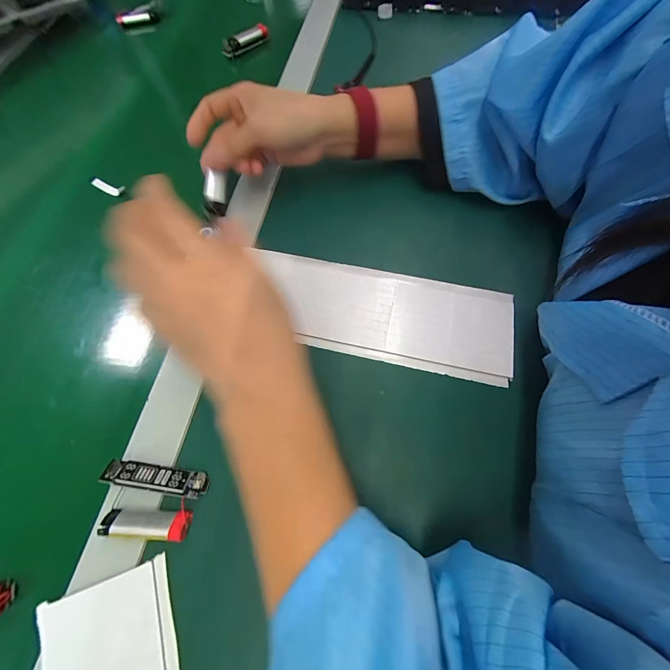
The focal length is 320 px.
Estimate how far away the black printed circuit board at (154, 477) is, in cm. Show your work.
Opposite edges: (103, 471), (208, 487)
True size ≈ 7.2 cm
Size in the image = √((208 − 103)² + (487 − 471)²) = 106 px
Depth = focal length × true size ÷ size in the image = 320 × 7.2 ÷ 106 = 21.7 cm
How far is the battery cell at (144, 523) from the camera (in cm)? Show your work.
Opposite edges: (99, 524), (190, 526)
True size ≈ 6.0 cm
Size in the image = √((190 − 99)² + (526 − 524)²) = 91 px
Depth = focal length × true size ÷ size in the image = 320 × 6.0 ÷ 91 = 21.1 cm
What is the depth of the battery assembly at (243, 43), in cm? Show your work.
Opposite edges: (223, 52), (268, 30)
True size ≈ 6.8 cm
Size in the image = √((268 − 223)² + (52 − 30)²) = 50 px
Depth = focal length × true size ÷ size in the image = 320 × 6.8 ÷ 50 = 43.5 cm
